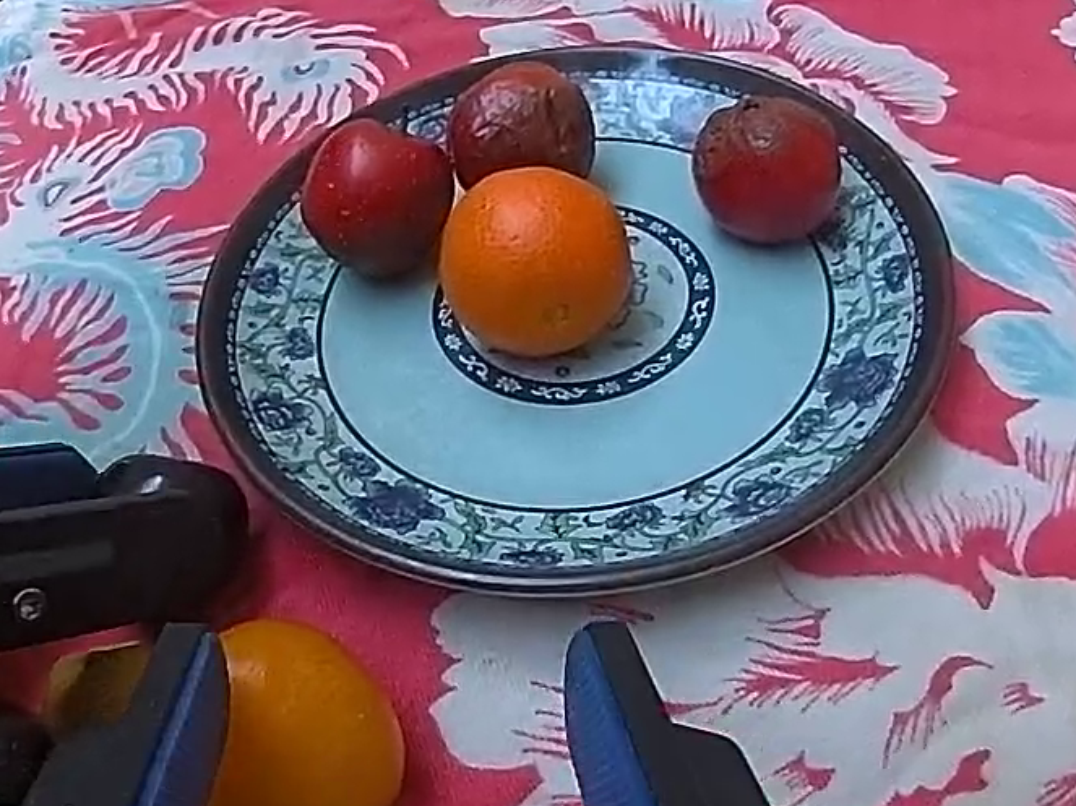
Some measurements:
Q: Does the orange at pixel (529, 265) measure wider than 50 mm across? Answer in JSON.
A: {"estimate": false}
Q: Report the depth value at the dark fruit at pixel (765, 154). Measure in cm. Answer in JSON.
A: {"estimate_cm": 17.6}
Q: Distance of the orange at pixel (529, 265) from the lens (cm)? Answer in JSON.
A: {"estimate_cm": 16.6}
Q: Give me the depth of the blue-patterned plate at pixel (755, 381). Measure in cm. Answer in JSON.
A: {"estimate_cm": 17.3}
